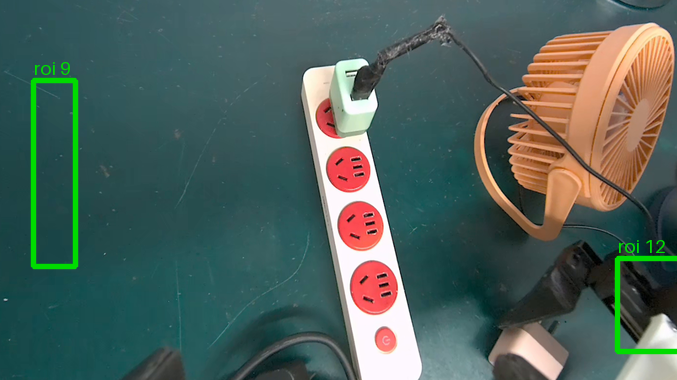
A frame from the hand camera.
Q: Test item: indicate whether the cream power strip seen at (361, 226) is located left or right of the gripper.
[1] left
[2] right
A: 2
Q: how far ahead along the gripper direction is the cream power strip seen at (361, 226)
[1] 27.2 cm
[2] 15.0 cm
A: 2
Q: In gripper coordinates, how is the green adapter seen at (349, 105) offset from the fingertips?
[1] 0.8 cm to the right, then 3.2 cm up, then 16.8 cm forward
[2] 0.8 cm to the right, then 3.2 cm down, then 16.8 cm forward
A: 1
